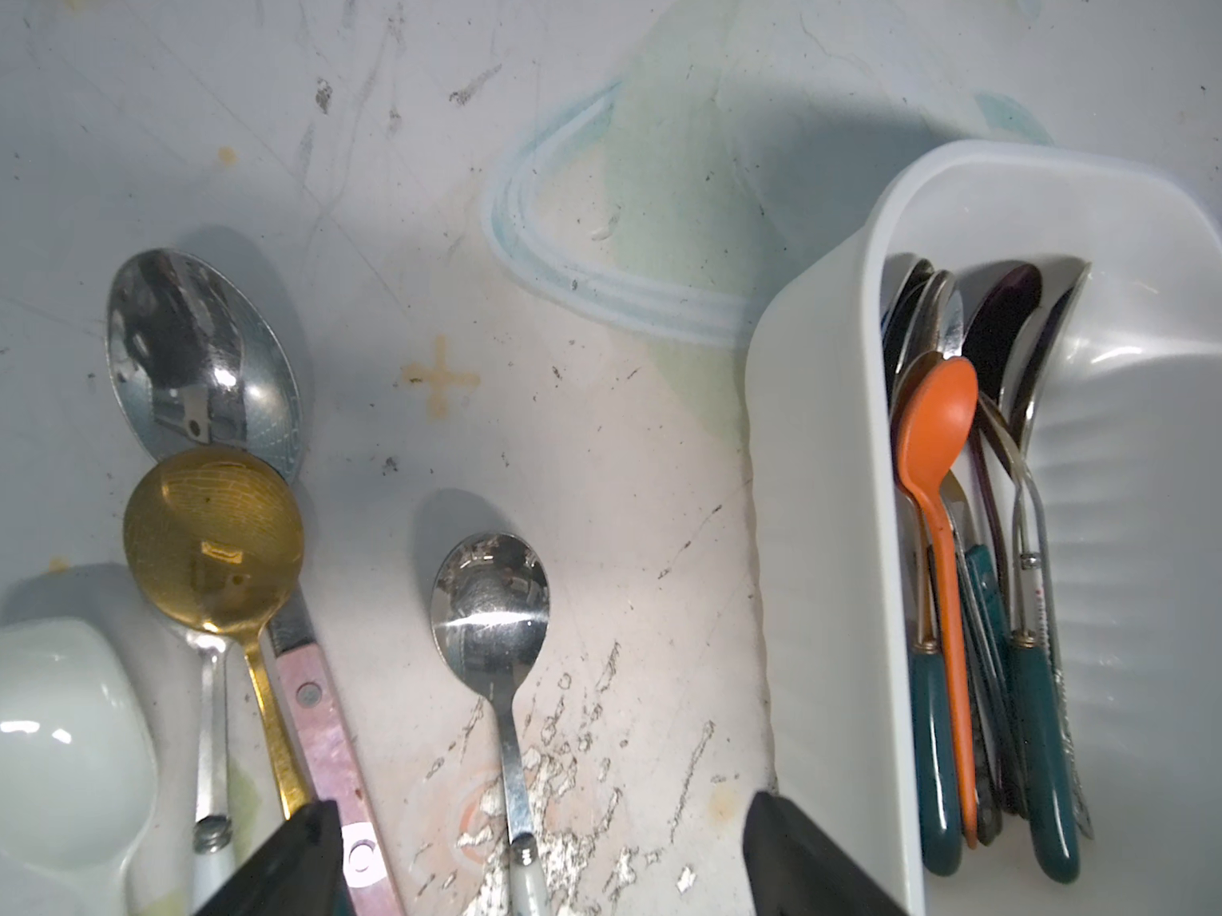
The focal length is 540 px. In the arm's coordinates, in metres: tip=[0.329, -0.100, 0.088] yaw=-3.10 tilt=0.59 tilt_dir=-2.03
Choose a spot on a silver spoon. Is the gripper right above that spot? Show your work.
Silver spoon: at (493, 587)
Spot straight below the gripper: (475, 686)
Gap right in the image ≈ 0.003 m
Gap up in the image ≈ 0.029 m
Image right, in the arm's axes = (cos(yaw), sin(yaw)) = (cos(-3.10), sin(-3.10)) = (-0.999, -0.042)
Image up, in the arm's axes = (-sin(yaw), cos(yaw)) = (0.042, -0.999)
Move = gap right * image right + gap up * image up = 0.003 * (-0.999, -0.042) + 0.029 * (0.042, -0.999) = (-0.002, -0.029) m
New position = tip + move = (0.329, -0.100) + (-0.002, -0.029) = (0.327, -0.129) m
Distance to move = sqrt((-0.002)^2 + (-0.029)^2) = 0.029 m
Lined up (within 0.02 m)? 0.029 >= 0.02, so no
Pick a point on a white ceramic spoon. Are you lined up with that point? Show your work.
White ceramic spoon: at (41, 707)
Spot straight below the gripper: (475, 686)
Gap right in the image ≈ -0.105 m
Gap up in the image ≈ 0.005 m (as if seen from straight overhead; perspective puts the point's pixel below the landing spot)
Image right, in the arm's axes = (cos(yaw), sin(yaw)) = (cos(-3.10), sin(-3.10)) = (-0.999, -0.042)
Image up, in the arm's axes = (-sin(yaw), cos(yaw)) = (0.042, -0.999)
Move = gap right * image right + gap up * image up = -0.105 * (-0.999, -0.042) + 0.005 * (0.042, -0.999) = (0.105, -0.001) m
New position = tip + move = (0.329, -0.100) + (0.105, -0.001) = (0.434, -0.101) m
Distance to move = sqrt(0.105^2 + (-0.001)^2) = 0.105 m
Lined up (within 0.02 m)? 0.105 >= 0.02, so no
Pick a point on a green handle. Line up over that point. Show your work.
Green handle: at (1047, 777)
Spot straight below the gripper: (475, 686)
Gap right in the image ≈ 0.213 m
Gap up in the image ≈ -0.046 m
Image right, in the arm's axes = (cos(yaw), sin(yaw)) = (cos(-3.10), sin(-3.10)) = (-0.999, -0.042)
Image up, in the arm's axes = (-sin(yaw), cos(yaw)) = (0.042, -0.999)
Move = gap right * image right + gap up * image up = 0.213 * (-0.999, -0.042) + (-0.046) * (0.042, -0.999) = (-0.215, 0.037) m
New position = tip + move = (0.329, -0.100) + (-0.215, 0.037) = (0.114, -0.063) m
Distance to move = sqrt((-0.215)^2 + 0.037^2) = 0.218 m
Lined up already (within 0.02 m)? 0.218 >= 0.02, so no
